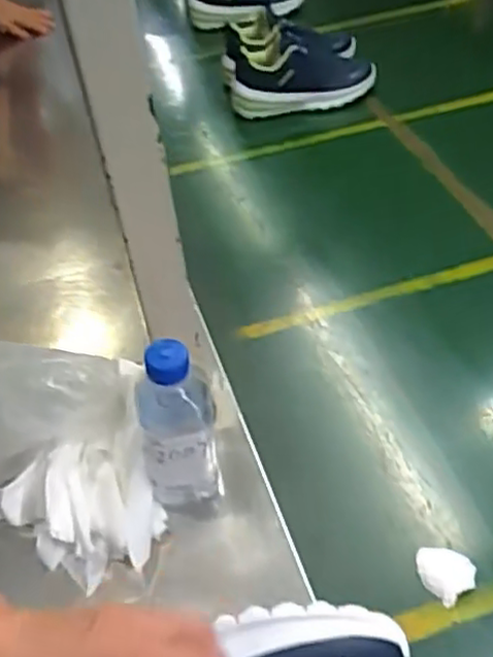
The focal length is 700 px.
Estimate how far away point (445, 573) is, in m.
0.557
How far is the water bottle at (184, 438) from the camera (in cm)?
57.1
